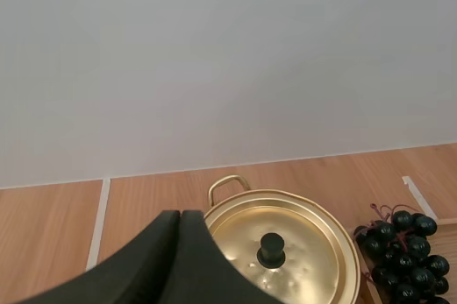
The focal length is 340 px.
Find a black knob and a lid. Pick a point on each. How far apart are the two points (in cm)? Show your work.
Black knob: at (271, 256), depth ~ 32.1 cm
Lid: at (283, 242), depth ~ 32.5 cm
Offset across the image ~ 1.7 cm
Depth offset = 32.5 - 32.1 = 0.4 cm
Straight-line distance = sqrt(offset across the image**2 + depth offset**2) = sqrt(1.7**2 + 0.4**2) = 1.7 cm
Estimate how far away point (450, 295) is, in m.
0.365
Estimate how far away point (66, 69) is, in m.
0.403
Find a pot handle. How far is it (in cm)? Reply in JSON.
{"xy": [226, 179], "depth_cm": 39.9}
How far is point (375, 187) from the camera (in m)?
0.492
